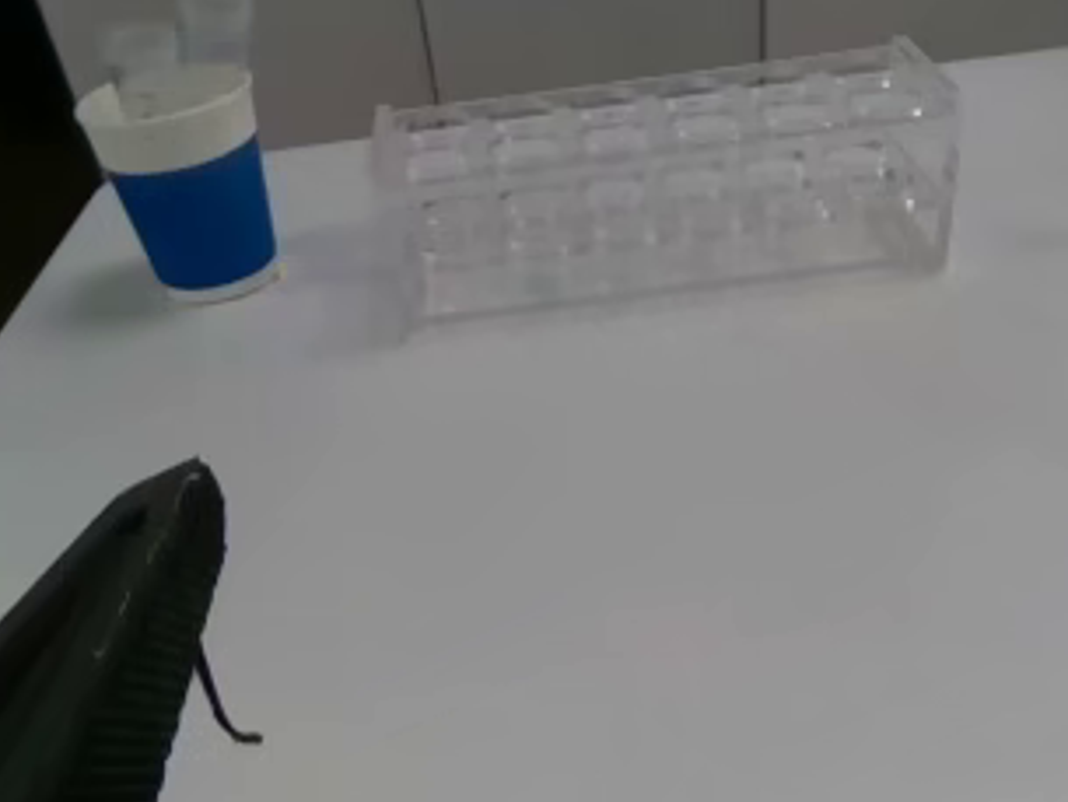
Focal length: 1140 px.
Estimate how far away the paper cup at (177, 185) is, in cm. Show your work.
Actual size ≈ 8.6 cm
Edge pixels: (167, 117), (195, 300)
Apparent size = √((195 - 167)² + (300 - 117)²) = 185 px
Depth = focal length · actual size / apparent size = 1140 · 8.6 / 185 = 53.0 cm
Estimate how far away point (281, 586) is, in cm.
37.9
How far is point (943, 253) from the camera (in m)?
0.480
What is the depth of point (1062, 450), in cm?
38.4
